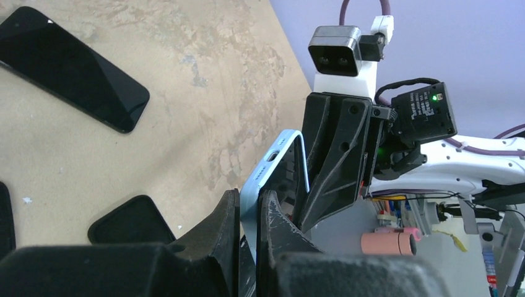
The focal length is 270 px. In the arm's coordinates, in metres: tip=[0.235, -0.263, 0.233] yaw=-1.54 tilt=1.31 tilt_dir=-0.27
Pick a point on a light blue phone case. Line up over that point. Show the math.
Light blue phone case: pixel (265, 168)
Going straight down, the gripper lands at: (106, 219)
Offset right in the picture: about -0.001 m
Offset up in the picture: about 0.014 m
Picture right, in the arm's axes = (cos(yaw), sin(yaw)) = (cos(-1.54), sin(-1.54)) = (0.031, -1.000)
Picture up, in the arm's axes = (-sin(yaw), cos(yaw)) = (1.000, 0.031)
Move = offset right * picture right + offset up * picture up = -0.001 * (0.031, -1.000) + 0.014 * (1.000, 0.031) = (0.014, 0.001) m
New position = tip + move = (0.235, -0.263) + (0.014, 0.001) = (0.249, -0.262) m
Length of the move = sqrt(0.014^2 + 0.001^2) = 0.014 m
Lined up before moving (within 0.02 m)? 0.014 < 0.02, so yes
